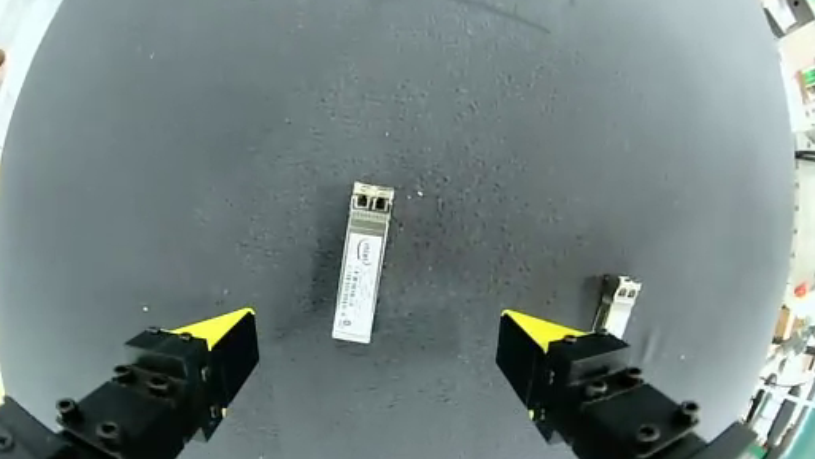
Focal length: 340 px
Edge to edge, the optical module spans 14 mm.
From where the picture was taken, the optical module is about 114 mm away.
